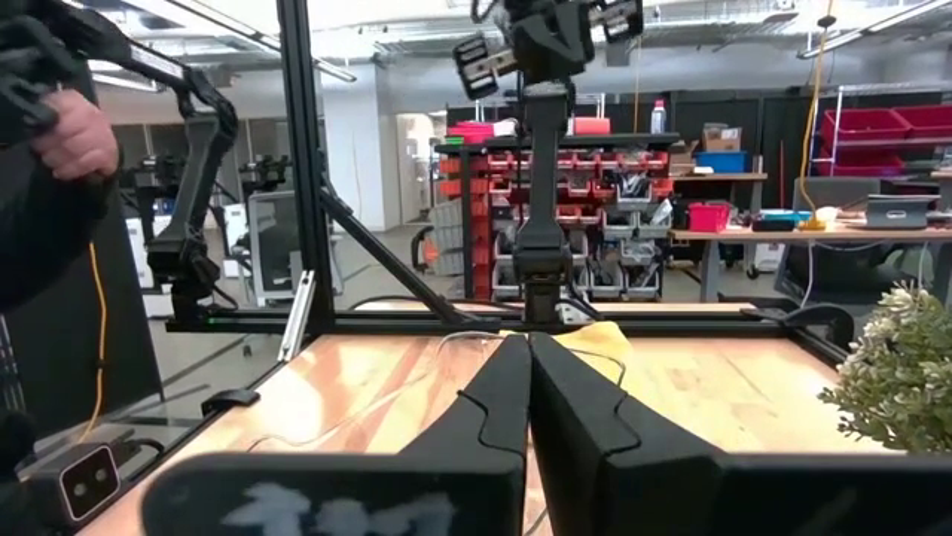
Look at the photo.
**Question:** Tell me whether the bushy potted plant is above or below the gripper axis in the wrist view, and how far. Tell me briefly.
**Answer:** Should be 4.1 inches down.

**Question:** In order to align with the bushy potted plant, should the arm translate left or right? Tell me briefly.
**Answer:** Going by the photo, right.

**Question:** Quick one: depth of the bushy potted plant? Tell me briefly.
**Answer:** The depth is 10.5 inches.

